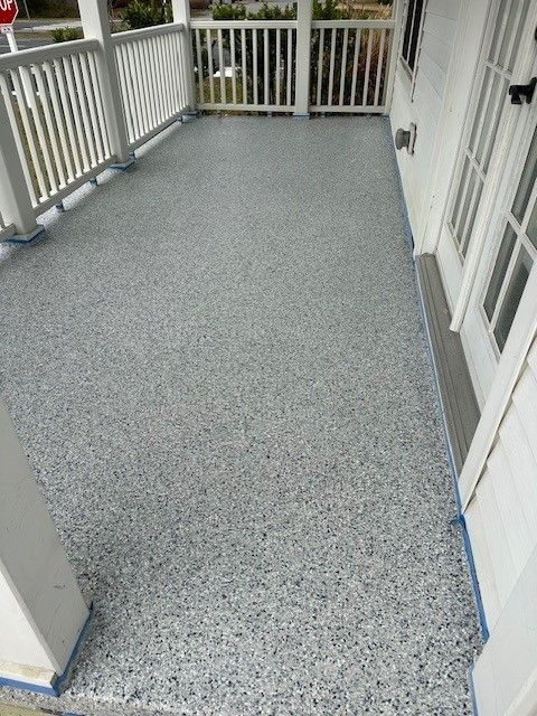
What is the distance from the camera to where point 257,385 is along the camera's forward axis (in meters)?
1.81

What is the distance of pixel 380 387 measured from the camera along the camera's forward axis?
5.85 ft

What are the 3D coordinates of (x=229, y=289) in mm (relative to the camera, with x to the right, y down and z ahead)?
(-191, -340, 2426)

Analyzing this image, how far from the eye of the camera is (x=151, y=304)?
7.55 ft

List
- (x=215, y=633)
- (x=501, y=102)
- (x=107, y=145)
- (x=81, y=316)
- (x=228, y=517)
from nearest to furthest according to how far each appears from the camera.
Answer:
(x=215, y=633), (x=228, y=517), (x=501, y=102), (x=81, y=316), (x=107, y=145)

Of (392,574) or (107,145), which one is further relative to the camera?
(107,145)

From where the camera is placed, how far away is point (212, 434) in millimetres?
1606

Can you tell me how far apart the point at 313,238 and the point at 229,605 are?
2225 mm

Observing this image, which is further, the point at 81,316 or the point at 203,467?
the point at 81,316

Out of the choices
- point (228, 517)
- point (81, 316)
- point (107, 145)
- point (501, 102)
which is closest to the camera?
point (228, 517)

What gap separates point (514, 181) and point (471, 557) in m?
1.14

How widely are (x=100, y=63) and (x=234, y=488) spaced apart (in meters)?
3.42

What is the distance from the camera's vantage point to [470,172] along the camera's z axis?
2.05 metres

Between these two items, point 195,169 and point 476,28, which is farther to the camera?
point 195,169

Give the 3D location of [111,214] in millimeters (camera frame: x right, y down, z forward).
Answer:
(-1036, -948, 3232)

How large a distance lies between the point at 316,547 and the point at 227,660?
340 millimetres

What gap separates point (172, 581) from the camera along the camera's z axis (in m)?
1.20

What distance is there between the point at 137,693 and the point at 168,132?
5035mm

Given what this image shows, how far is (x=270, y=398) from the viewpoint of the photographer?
5.73ft

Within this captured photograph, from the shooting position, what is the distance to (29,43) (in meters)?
4.76

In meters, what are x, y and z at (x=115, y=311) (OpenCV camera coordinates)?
(-0.70, -0.21, 2.25)

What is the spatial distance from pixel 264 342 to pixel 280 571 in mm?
1017

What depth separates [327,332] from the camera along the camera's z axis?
2092 mm
